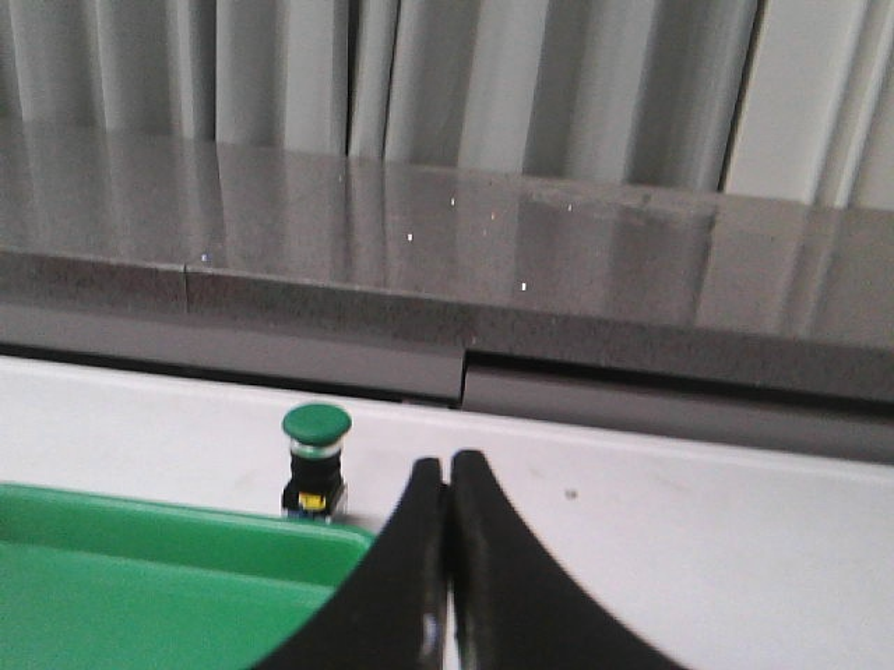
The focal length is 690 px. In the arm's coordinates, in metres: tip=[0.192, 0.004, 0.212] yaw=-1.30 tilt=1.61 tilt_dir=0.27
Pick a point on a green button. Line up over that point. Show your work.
Green button: pixel (314, 425)
Going straight down, the gripper lands: below the image
Error right in the image ≈ -0.067 m
Error up in the image ≈ 0.242 m
Image right, in the arm's axes = (cos(yaw), sin(yaw)) = (cos(-1.30), sin(-1.30)) = (0.267, -0.964)
Image up, in the arm's axes = (-sin(yaw), cos(yaw)) = (0.964, 0.267)
Move = error right × image right + error up × image up = -0.067 × (0.267, -0.964) + 0.242 × (0.964, 0.267) = (0.215, 0.129) m
New position = tip + move = (0.192, 0.004) + (0.215, 0.129) = (0.407, 0.133) m
Distance to move = √(0.215² + 0.129²) = 0.251 m
Lined up to begin with (within 0.02 m)? 0.251 ≥ 0.02, so no
